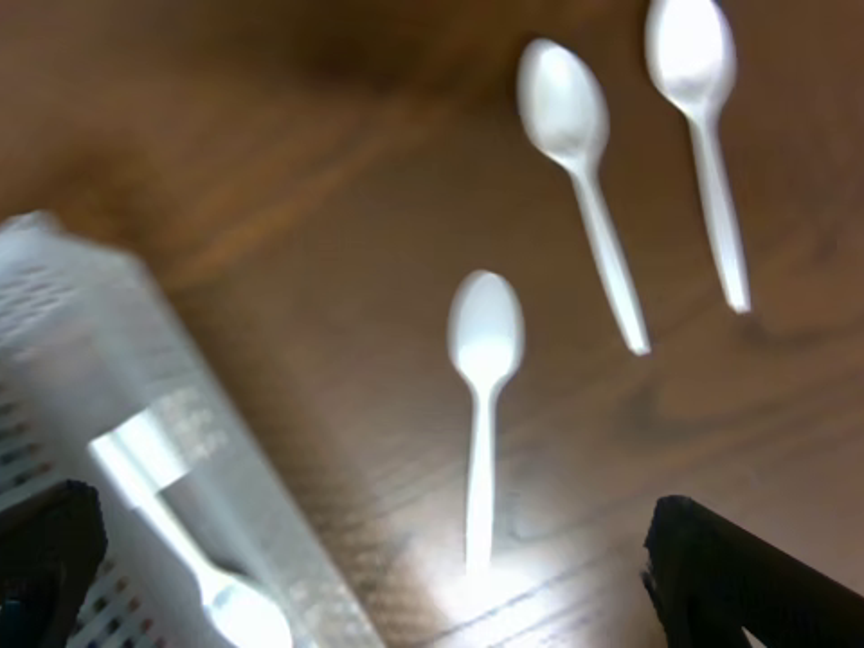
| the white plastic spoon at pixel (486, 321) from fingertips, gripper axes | 0.062 metres right, then 0.061 metres down, then 0.219 metres forward |
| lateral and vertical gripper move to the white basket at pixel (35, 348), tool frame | 0.200 metres left, then 0.086 metres down |
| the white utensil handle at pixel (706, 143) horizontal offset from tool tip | 0.173 metres right |
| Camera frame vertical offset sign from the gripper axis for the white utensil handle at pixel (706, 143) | up |
